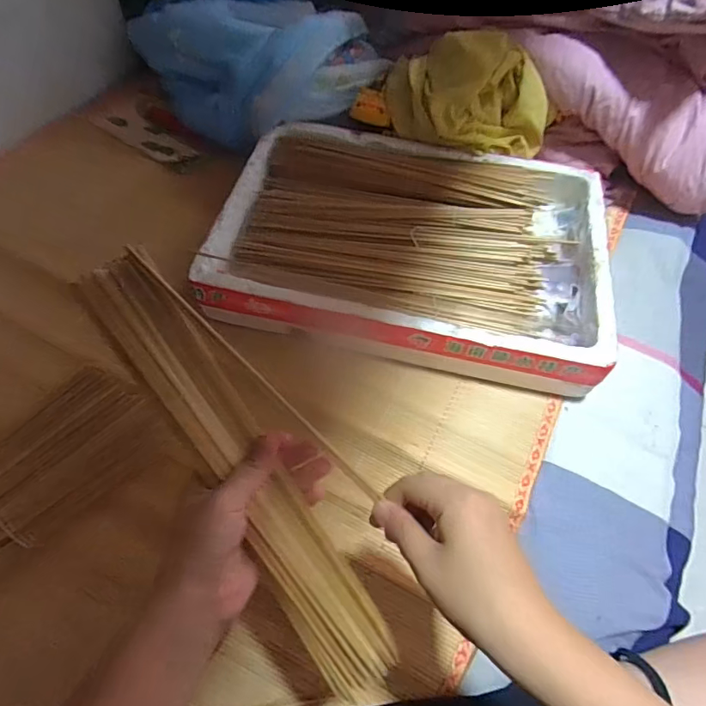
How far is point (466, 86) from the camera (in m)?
0.596
